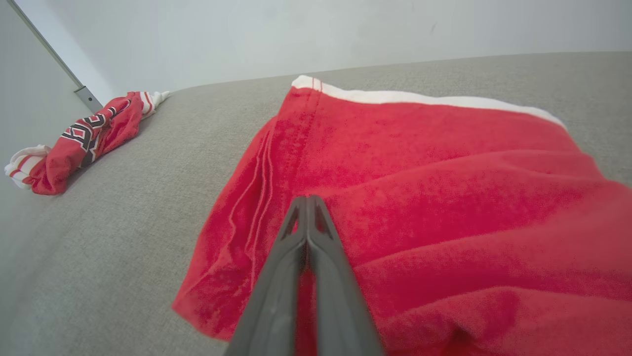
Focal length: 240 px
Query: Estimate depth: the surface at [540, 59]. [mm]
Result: It's 211 mm away.
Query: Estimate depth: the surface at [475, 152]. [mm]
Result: It's 125 mm away.
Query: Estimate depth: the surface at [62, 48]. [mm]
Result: It's 784 mm away.
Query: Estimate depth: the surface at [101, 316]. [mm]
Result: It's 149 mm away.
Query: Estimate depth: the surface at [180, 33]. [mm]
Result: It's 615 mm away.
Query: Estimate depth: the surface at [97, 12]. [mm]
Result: It's 668 mm away.
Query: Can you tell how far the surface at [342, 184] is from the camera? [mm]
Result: Maybe 129 mm.
